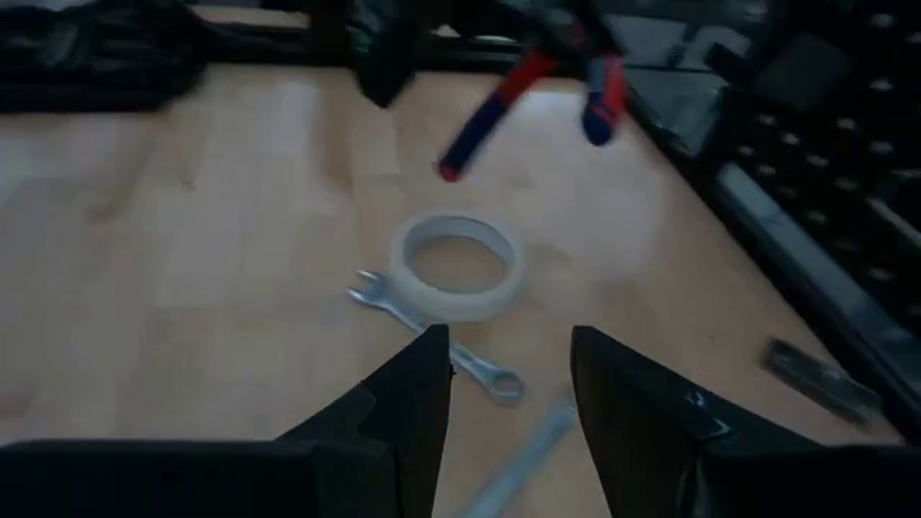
<question>Does the white tape roll at column 459, row 262 lie on the left-hand or right-hand side of the gripper? Return JSON.</question>
<answer>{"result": "left"}</answer>
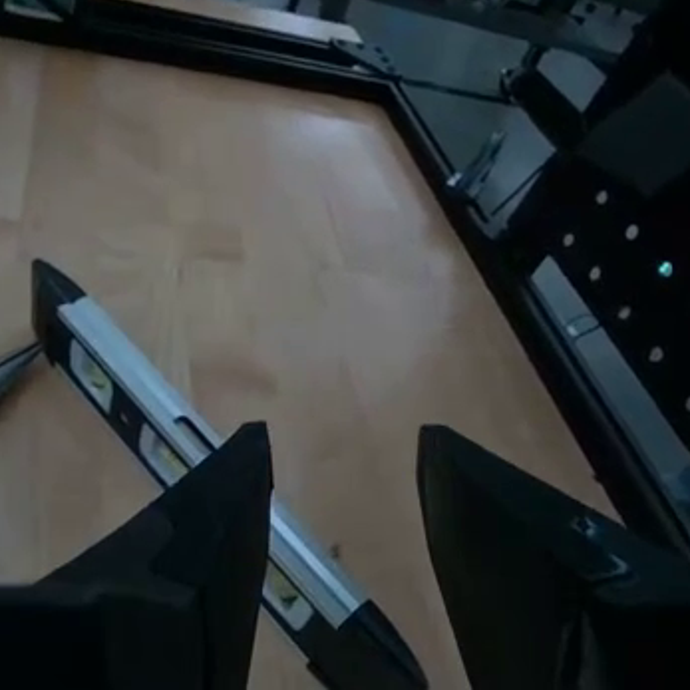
<question>Does the level bar at column 175, row 442 lie on the left-hand or right-hand side of the gripper? Return JSON.</question>
<answer>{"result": "left"}</answer>
